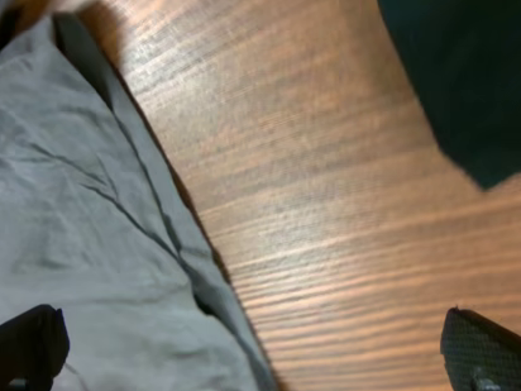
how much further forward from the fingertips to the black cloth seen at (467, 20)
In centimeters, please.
6.2 cm
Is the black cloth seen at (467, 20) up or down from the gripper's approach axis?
up
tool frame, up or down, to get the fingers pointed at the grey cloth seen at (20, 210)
down
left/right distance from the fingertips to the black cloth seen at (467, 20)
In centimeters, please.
6.5 cm right
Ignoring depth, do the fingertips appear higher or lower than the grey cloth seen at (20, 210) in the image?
lower
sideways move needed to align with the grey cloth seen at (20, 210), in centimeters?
15.1 cm left
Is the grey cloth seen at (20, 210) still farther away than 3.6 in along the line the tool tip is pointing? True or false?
true
